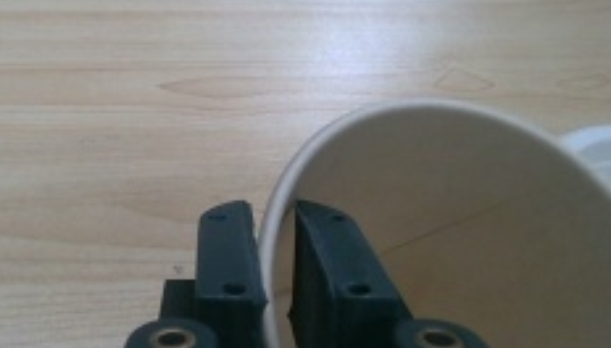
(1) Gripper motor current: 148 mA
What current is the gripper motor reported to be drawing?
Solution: The gripper motor is reported to be drawing 148 mA.
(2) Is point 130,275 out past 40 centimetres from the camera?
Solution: no
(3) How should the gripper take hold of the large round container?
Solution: Pinch its rim gently between the two fingers, without squeezing hard enough to bend the wall.
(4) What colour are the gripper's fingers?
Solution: The gripper's fingers are black.
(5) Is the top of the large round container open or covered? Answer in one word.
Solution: Open
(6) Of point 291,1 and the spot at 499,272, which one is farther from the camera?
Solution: point 291,1
